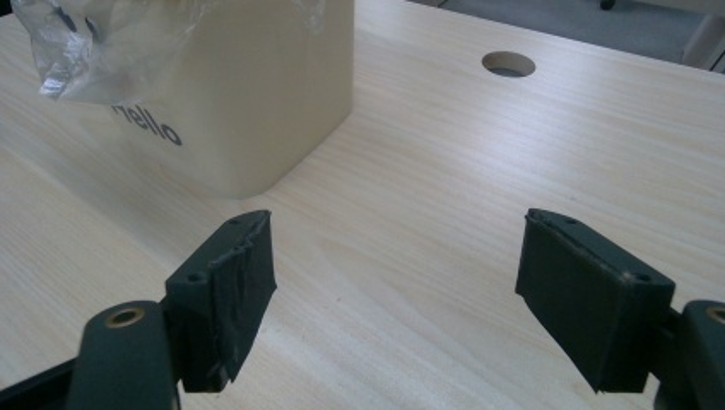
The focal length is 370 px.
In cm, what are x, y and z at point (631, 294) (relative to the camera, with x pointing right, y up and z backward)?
(4.6, -1.5, -6.3)

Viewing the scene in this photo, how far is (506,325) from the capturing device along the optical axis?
0.187 metres

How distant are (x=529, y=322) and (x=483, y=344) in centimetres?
2.8

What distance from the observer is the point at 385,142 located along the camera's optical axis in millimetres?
278

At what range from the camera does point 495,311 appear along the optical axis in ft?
0.630

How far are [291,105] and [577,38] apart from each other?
5.999 ft

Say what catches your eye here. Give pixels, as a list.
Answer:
- clear plastic liner (103, 40)

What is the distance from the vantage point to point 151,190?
0.828 feet

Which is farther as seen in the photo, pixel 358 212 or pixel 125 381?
pixel 358 212

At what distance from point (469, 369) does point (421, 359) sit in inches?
0.89

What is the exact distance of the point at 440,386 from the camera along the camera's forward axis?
16.9 cm

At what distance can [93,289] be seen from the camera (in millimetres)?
205

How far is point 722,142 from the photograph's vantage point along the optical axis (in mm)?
273

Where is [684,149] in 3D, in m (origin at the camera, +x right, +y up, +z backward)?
(0.235, 0.040, -0.268)

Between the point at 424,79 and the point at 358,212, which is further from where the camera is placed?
the point at 424,79

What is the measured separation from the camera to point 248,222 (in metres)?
0.089

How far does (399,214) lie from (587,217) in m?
0.117

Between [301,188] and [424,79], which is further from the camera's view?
[424,79]
